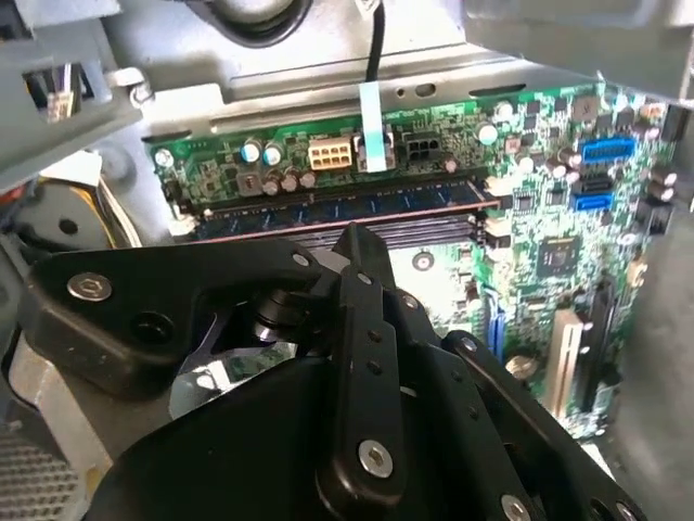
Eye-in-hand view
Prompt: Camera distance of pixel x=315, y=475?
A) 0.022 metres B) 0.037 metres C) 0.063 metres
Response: C)

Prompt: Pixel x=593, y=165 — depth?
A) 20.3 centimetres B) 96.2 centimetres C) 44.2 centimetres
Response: A)

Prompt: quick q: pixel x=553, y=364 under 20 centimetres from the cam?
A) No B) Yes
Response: A)

